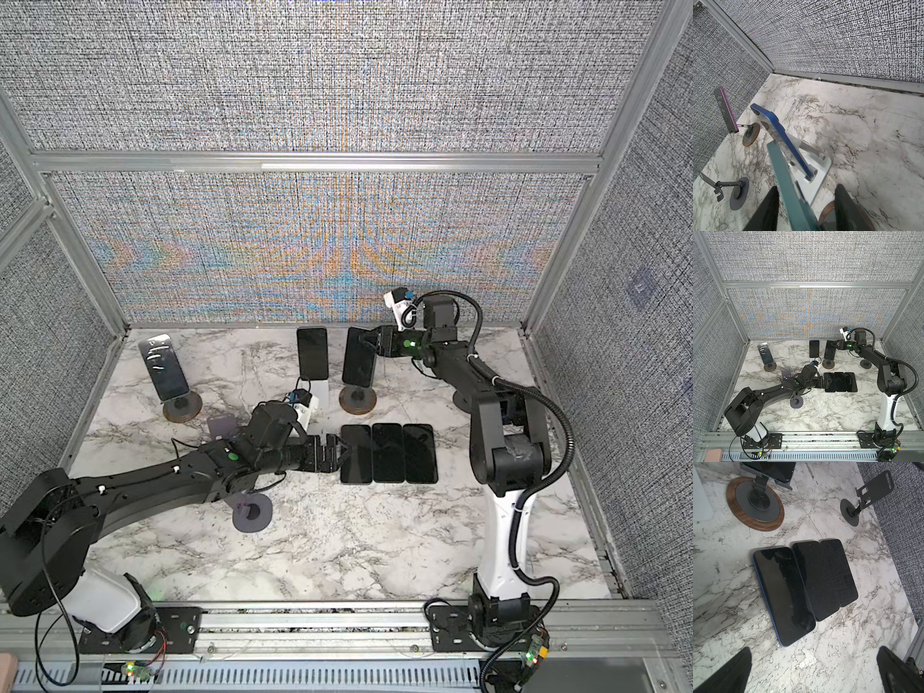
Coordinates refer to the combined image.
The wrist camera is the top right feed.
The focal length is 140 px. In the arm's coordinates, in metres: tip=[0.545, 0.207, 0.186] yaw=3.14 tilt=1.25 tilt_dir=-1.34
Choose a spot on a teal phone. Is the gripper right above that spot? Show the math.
Teal phone: at (787, 184)
Spot straight below the gripper: (802, 193)
Error right in the image ≈ 0.009 m (measured parallel to the ground, though from here the point appears left of the landing spot)
Error up in the image ≈ -0.002 m
Image right, in the arm's axes = (cos(yaw), sin(yaw)) = (cos(3.14), sin(3.14)) = (-1.000, 0.002)
Image up, in the arm's axes = (-sin(yaw), cos(yaw)) = (-0.002, -1.000)
Move = error right * image right + error up * image up = 0.009 * (-1.000, 0.002) + (-0.002) * (-0.002, -1.000) = (-0.009, 0.002) m
Target = tip + move = (0.545, 0.207) + (-0.009, 0.002) = (0.536, 0.209) m
Distance to move = sqrt((-0.009)^2 + 0.002^2) = 0.009 m
Lined up (within 0.02 m)? 0.009 < 0.02, so yes
